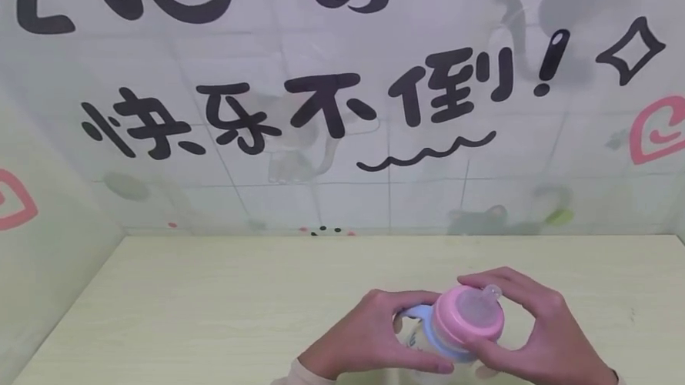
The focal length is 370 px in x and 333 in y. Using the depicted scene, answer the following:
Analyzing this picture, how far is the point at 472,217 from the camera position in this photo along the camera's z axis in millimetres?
617

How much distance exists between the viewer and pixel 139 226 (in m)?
0.690

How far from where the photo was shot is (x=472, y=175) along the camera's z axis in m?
0.556

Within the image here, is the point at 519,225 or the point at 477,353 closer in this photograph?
the point at 477,353

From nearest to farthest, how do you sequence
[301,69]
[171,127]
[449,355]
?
1. [449,355]
2. [301,69]
3. [171,127]

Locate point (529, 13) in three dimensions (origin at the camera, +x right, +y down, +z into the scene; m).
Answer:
(0.206, -0.218, 0.398)

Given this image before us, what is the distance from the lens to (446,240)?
65.1 cm

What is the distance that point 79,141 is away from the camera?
567 millimetres

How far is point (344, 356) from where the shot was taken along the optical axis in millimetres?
342

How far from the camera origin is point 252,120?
508 millimetres

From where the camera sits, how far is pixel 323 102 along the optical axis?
482mm

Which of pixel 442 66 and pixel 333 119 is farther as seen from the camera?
pixel 333 119

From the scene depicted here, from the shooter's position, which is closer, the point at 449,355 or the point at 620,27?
the point at 449,355

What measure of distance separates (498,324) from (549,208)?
36.5cm

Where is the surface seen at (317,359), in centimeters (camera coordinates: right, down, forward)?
(-2.4, 17.7, 34.9)

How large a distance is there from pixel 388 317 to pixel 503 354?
0.113 metres

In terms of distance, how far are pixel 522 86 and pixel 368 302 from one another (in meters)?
0.350

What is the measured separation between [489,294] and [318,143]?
1.082 feet

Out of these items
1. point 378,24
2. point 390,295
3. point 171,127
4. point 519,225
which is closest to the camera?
point 390,295

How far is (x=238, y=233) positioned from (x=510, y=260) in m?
0.483

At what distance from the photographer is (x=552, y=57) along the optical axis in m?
0.424

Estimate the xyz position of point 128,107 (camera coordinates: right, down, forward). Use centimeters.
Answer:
(-26.7, -11.7, 51.0)

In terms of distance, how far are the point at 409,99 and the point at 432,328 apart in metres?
0.302
